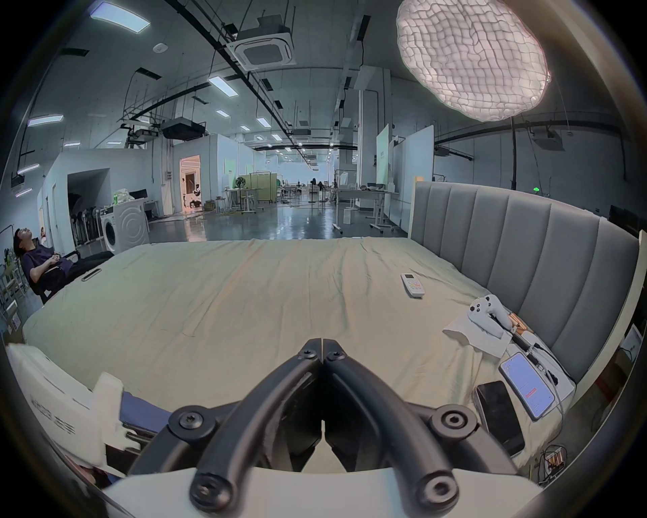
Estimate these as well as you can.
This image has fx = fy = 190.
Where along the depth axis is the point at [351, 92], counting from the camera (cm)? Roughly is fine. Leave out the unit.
491
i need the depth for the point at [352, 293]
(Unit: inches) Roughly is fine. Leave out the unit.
21
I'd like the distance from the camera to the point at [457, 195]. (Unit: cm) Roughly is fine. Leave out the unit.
64
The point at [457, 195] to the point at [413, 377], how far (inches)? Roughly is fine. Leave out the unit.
28
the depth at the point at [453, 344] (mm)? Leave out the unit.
329
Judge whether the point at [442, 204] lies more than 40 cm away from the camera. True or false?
true
